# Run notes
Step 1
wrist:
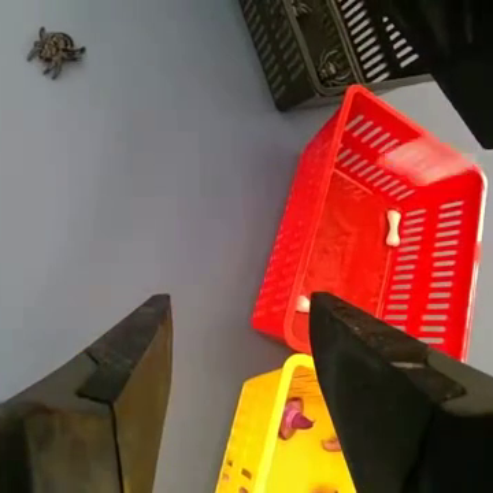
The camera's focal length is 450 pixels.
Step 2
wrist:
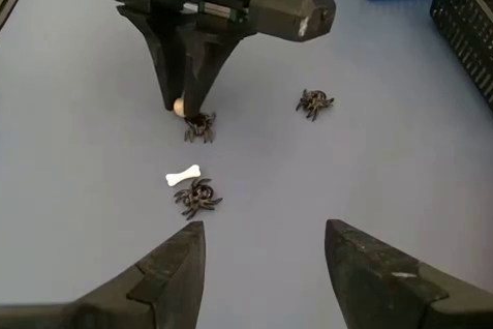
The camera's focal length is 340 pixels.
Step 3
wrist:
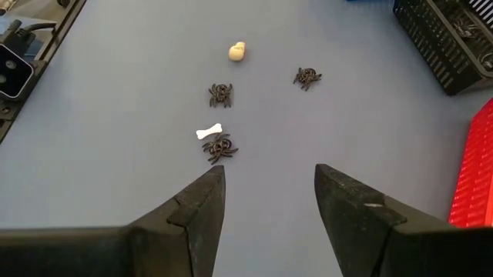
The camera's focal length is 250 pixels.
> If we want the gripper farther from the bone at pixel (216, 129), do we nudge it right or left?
Right
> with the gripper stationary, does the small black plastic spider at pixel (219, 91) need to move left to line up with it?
No
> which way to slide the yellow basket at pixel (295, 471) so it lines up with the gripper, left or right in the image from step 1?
Left
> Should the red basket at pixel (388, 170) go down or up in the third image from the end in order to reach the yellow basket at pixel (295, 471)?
Down
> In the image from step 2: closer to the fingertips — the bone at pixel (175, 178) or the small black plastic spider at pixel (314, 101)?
The bone
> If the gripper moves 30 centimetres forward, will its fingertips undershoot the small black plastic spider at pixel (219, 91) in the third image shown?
No
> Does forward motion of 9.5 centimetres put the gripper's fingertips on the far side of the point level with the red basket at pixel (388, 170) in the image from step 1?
No
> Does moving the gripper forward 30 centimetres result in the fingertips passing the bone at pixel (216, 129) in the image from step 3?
Yes
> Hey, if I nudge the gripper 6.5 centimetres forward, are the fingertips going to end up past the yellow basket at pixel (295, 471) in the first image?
No
